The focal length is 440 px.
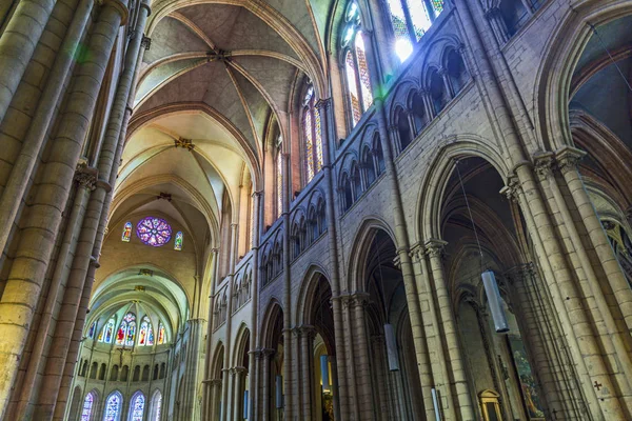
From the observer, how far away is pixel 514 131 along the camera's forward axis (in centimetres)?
757

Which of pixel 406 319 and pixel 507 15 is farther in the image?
pixel 406 319

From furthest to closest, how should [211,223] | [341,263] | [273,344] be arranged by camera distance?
[211,223]
[273,344]
[341,263]

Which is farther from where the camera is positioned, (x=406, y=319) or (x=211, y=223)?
(x=211, y=223)

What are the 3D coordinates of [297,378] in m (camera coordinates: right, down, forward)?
(-0.59, 5.39, 14.20)

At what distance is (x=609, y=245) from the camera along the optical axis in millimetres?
6102

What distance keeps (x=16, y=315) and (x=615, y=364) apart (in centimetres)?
693

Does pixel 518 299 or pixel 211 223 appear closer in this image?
pixel 518 299

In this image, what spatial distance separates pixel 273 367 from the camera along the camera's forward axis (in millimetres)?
17438

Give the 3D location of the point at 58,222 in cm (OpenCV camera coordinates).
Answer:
(-294, 14, 505)

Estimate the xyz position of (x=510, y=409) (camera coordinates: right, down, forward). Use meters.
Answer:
(6.92, 7.11, 15.75)

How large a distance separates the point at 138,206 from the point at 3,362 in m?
28.7

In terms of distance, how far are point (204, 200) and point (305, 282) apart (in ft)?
48.2

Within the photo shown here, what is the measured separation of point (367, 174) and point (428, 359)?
5684 mm

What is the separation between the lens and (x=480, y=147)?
8523 millimetres

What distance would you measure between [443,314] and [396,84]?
6.06 metres

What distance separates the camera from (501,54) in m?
8.37

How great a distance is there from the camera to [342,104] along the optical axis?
15.7 meters

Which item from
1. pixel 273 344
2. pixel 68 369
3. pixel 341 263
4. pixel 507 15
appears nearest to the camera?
pixel 68 369

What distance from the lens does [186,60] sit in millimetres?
19422

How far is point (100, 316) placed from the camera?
1598 inches

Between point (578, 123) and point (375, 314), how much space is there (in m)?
10.8

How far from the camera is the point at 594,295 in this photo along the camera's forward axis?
235 inches
